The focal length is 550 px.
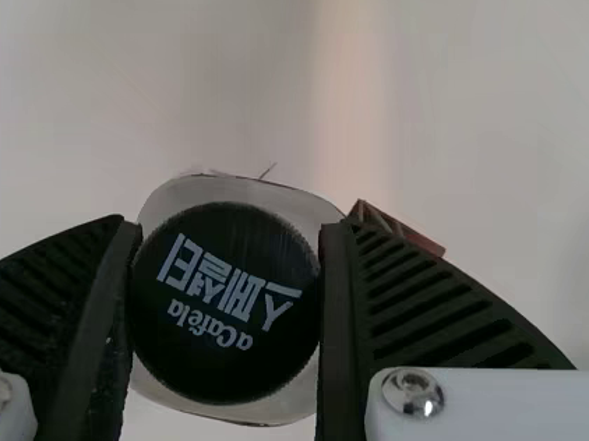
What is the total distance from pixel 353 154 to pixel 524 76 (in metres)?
0.12

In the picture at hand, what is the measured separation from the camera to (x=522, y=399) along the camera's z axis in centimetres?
6.9

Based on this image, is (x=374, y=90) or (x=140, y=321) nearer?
(x=140, y=321)

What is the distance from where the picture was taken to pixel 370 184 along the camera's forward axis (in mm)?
334

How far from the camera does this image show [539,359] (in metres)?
0.08

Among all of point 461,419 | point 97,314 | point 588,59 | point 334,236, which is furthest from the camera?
point 588,59

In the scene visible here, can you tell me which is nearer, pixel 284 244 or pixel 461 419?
pixel 461 419

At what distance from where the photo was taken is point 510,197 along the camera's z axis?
33.4cm

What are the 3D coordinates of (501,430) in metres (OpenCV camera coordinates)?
(0.024, 0.024, 0.065)

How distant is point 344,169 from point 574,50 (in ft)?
0.57

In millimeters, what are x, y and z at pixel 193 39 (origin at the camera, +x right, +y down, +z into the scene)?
(-68, -121, 354)

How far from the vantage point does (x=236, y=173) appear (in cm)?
33.6

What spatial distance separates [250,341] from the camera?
105 mm

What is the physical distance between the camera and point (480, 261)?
32.6cm

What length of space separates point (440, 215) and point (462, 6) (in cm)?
14.7

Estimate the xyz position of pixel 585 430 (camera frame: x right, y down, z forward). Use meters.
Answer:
(0.033, 0.024, 0.066)

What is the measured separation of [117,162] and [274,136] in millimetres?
100

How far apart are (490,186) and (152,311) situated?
0.903ft

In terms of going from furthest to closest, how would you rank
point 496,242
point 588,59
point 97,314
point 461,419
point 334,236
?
point 588,59
point 496,242
point 334,236
point 97,314
point 461,419

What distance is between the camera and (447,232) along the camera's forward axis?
12.95 inches

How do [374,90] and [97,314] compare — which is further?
[374,90]

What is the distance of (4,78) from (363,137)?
0.24 m

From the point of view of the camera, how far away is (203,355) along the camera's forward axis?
10.5 centimetres
